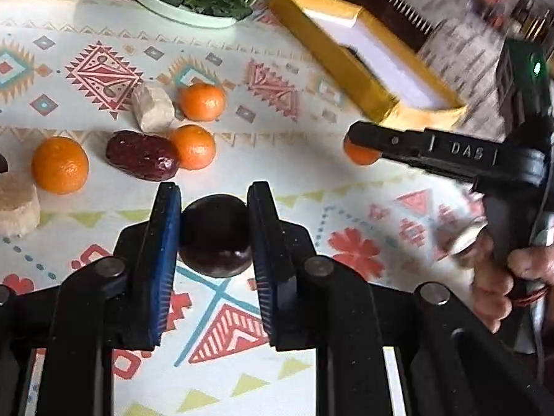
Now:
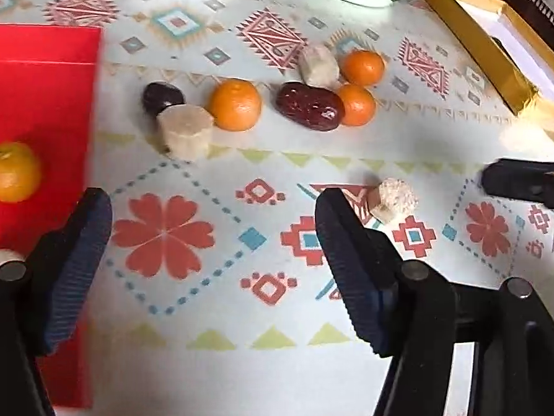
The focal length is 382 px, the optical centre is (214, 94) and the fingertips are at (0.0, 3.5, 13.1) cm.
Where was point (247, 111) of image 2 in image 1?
[72, 173]
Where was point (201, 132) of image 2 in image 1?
[22, 205]
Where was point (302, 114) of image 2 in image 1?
[133, 167]
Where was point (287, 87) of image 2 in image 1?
[117, 138]
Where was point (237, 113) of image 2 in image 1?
[61, 176]
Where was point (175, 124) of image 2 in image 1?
out of view
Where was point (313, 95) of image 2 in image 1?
[145, 145]
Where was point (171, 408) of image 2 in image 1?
out of view
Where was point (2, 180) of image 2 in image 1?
out of view
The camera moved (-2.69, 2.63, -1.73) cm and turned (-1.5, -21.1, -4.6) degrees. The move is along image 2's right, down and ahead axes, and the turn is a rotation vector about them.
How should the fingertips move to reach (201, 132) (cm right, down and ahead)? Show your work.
In image 1: (22, 205)
Lens distortion: too large to triangulate
Depth: about 22.1 cm
Right of the camera = (x - centre x) * depth / focal length = (201 - 214) * 22.1 / 382 = -0.8 cm
Down from the camera = (y - centre y) * depth / focal length = (132 - 94) * 22.1 / 382 = 2.2 cm
From the fingertips = (right, down, depth) - fingertips = (-0.8, 2.2, 22.1) - (0.0, 3.5, 13.1) = (-0.8, -1.3, 9.0) cm
Would closing now pinch that exact spot? no
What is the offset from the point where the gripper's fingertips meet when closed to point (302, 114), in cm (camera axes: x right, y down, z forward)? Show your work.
In image 1: (133, 167)
Lens distortion: small
With the camera's turn undone = (133, 167) rotated by (1.5, 21.1, 4.6) degrees = (270, 155)
Disparity in y = 155 - 114 = 41 px
Pixels from centre = 155 - 94 = 61 px
Depth = (focal length * move down - pixels from centre * move ahead) / disparity = (382 * 2.63 - 61 * (-1.73)) / 41 = (1004.66 - (-105.53)) / 41 = 1110.19 / 41 = 27.1 cm
Right of the camera = (x - centre x) * depth / focal length = (302 - 214) * 27.1 / 382 = 6.2 cm
Down from the camera = (y - centre y) * depth / focal length = (114 - 94) * 27.1 / 382 = 1.4 cm
From the fingertips = (right, down, depth) - fingertips = (6.2, 1.4, 27.1) - (0.0, 3.5, 13.1) = (6.2, -2.1, 14.0) cm
Would closing now pinch that exact spot? no
